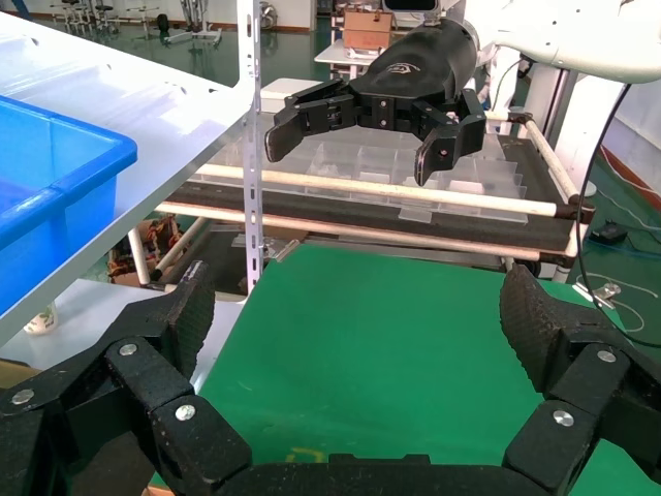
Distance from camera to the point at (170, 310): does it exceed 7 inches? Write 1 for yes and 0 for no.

0

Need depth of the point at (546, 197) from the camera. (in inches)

40 inches

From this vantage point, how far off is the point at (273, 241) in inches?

40 inches

